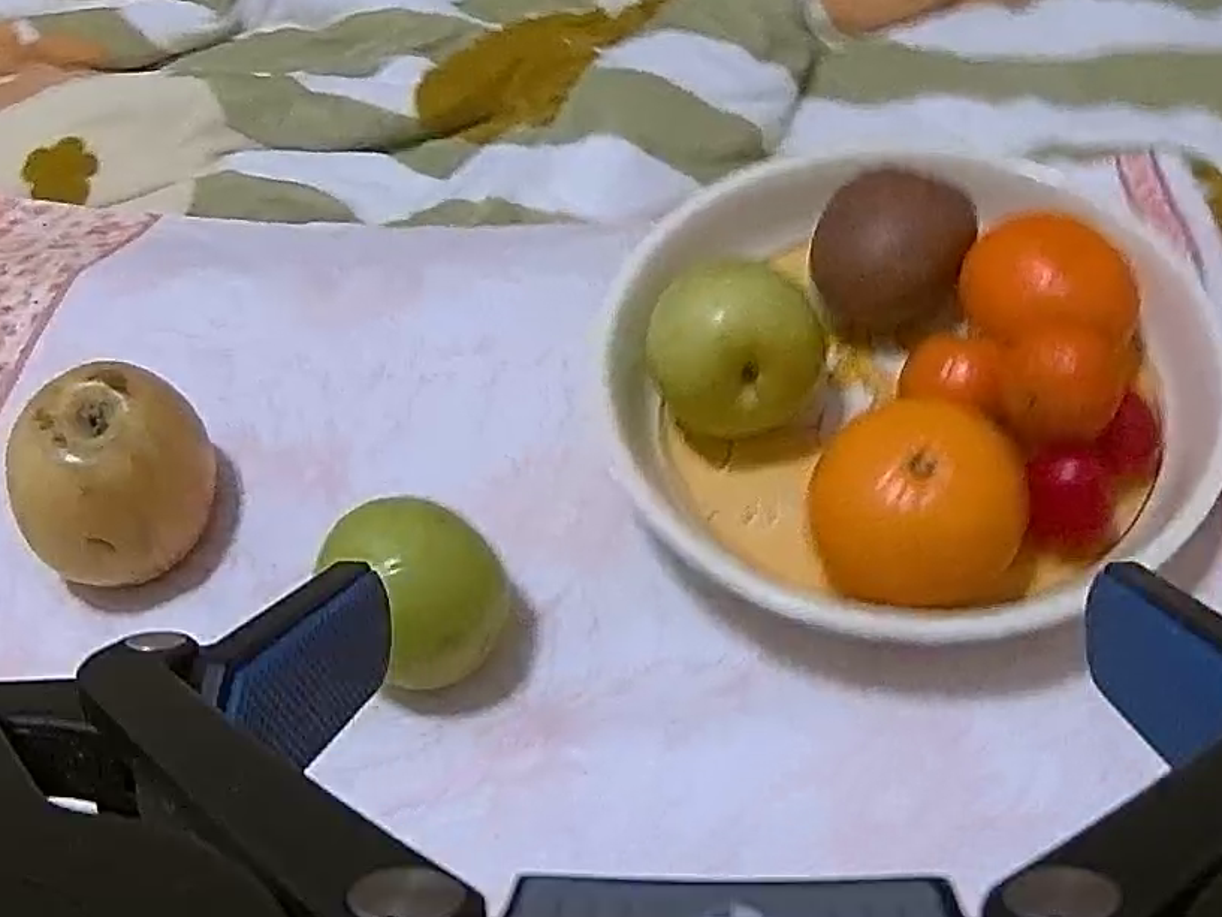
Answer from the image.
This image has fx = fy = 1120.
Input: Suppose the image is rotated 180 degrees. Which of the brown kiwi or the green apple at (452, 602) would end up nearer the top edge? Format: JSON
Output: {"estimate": "the green apple"}
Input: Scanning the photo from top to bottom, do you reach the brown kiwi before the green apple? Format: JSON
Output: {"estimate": "yes"}
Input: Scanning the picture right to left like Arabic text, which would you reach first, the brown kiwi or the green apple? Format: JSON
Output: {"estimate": "the brown kiwi"}
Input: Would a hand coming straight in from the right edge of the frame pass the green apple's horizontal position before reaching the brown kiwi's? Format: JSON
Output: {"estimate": "no"}
